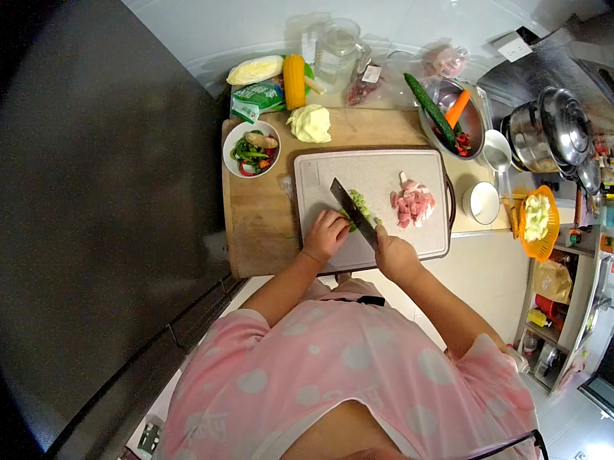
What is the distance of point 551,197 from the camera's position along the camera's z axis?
0.512 metres

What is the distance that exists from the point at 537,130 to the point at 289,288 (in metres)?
0.753

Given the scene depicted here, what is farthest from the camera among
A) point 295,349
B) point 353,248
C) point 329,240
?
point 353,248

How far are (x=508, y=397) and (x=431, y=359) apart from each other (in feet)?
0.421

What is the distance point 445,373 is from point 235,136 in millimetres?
605

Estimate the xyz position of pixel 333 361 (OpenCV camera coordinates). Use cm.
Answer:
(2.6, 14.7, 23.3)

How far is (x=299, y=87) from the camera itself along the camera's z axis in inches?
19.46

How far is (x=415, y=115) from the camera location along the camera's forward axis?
0.543m

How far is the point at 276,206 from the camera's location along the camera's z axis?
22.65 inches

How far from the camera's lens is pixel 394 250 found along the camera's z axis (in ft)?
1.303

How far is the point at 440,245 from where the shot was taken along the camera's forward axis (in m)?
0.559

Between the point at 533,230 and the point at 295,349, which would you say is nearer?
the point at 295,349

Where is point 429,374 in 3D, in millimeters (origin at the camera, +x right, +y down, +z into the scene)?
(135, 165, 204)

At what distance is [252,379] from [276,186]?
452mm

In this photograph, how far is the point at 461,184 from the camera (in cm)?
59.5

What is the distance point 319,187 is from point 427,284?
0.328 m

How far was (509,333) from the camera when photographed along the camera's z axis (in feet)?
4.634

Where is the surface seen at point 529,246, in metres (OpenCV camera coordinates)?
(0.750, 0.050, 0.532)

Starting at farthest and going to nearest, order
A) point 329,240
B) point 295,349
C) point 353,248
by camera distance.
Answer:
point 353,248
point 329,240
point 295,349

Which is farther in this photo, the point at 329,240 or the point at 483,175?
the point at 483,175

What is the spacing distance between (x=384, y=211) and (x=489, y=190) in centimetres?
37.4

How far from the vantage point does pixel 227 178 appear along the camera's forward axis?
58.6cm
